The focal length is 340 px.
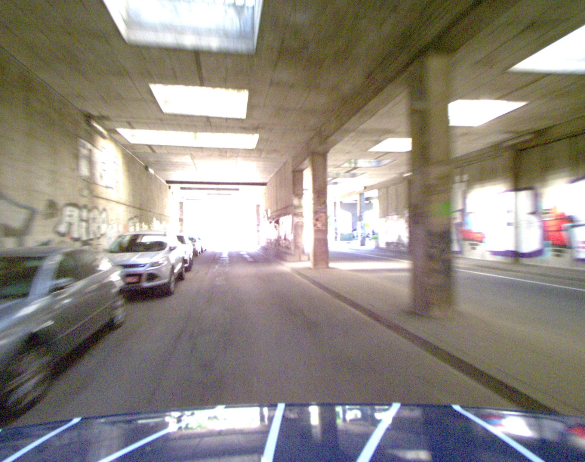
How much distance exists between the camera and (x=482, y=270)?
1394 centimetres

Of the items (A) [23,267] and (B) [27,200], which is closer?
(A) [23,267]

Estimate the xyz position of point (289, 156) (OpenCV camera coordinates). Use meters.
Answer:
(-0.19, -3.22, 14.78)

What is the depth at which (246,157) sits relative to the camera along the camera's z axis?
14931 millimetres

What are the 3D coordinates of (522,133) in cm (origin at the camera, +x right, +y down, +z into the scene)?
(822, -348, 1253)

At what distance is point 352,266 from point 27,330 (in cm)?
1343

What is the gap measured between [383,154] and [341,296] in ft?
29.3

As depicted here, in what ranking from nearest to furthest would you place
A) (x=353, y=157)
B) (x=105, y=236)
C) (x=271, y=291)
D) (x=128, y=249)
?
1. (x=271, y=291)
2. (x=128, y=249)
3. (x=105, y=236)
4. (x=353, y=157)

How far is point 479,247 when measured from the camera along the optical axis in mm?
16101

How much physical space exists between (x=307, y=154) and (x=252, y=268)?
5.55 m

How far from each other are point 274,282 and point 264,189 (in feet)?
57.7

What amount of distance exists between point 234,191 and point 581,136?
22522 mm

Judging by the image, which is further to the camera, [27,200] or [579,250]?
[579,250]

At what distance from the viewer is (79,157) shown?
9506mm

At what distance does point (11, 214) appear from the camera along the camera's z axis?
6389 mm

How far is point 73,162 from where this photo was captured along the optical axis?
905 cm

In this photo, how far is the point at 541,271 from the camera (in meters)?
12.3

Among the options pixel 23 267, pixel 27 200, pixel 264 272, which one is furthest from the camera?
pixel 264 272

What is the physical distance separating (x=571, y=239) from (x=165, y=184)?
72.3 feet

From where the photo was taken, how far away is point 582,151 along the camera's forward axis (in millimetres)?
11423

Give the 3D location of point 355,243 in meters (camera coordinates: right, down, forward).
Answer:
(6.00, 1.23, 32.94)

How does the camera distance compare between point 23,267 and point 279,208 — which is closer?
point 23,267

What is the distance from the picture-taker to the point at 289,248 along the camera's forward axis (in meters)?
16.8
